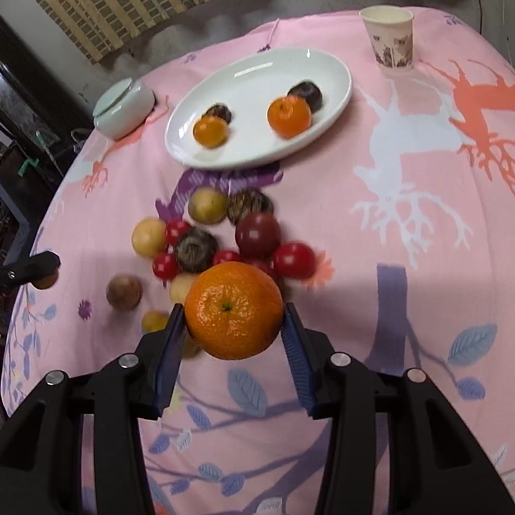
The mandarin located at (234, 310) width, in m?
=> I'd estimate 0.042 meters.
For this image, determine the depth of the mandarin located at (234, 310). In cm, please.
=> Its depth is about 10.2 centimeters.
